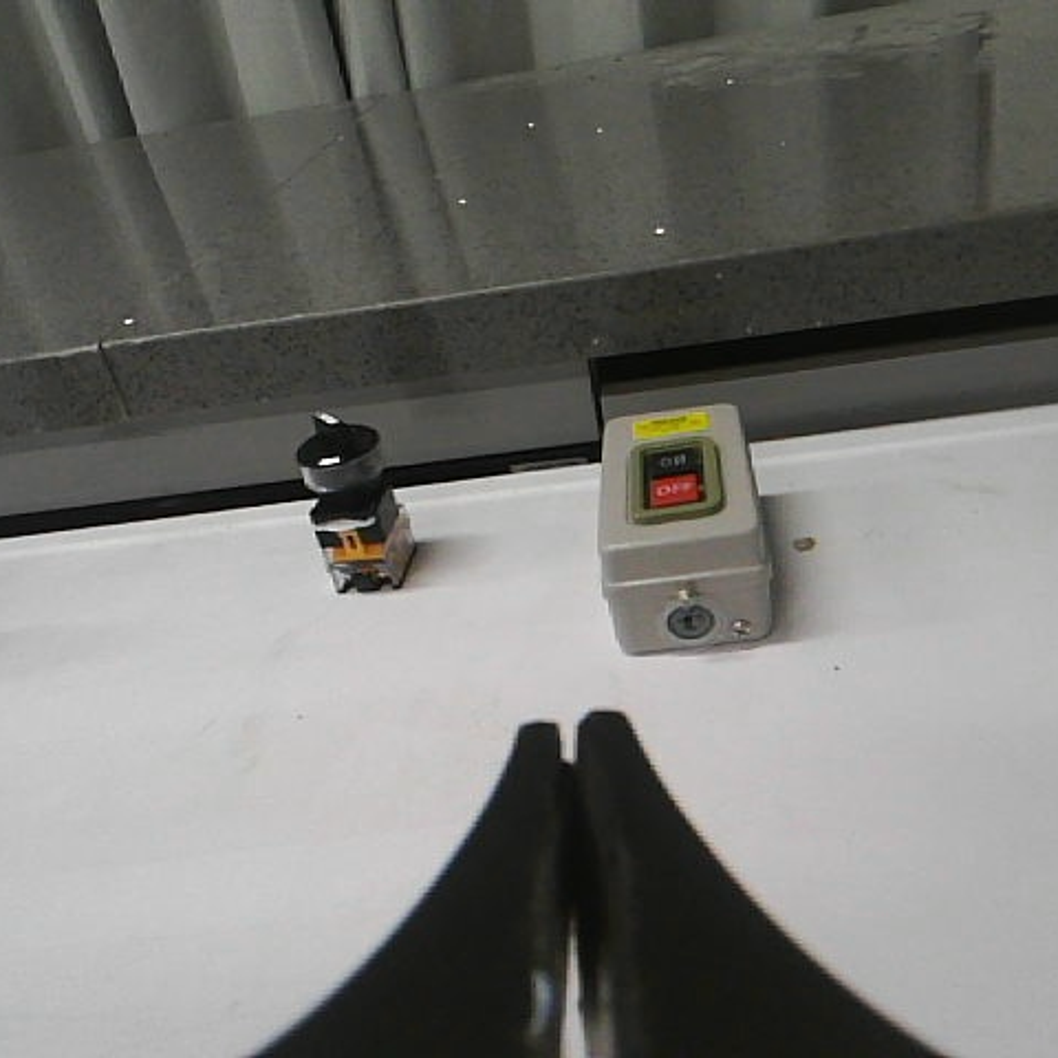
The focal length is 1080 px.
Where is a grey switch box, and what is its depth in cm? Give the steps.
Pixel: (684, 532)
Edges: (597, 542), (765, 518)
Span in pixels = √((765 − 597)² + (542 − 518)²) = 170 px
True span ≈ 5.8 cm
Distance = focal length × true span ÷ span in pixels = 1080 × 5.8 ÷ 170 = 36.8 cm
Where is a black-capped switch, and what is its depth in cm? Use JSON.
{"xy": [349, 508], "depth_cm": 44.2}
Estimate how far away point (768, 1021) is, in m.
0.063
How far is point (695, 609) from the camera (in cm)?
37.9
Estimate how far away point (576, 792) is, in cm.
9.4
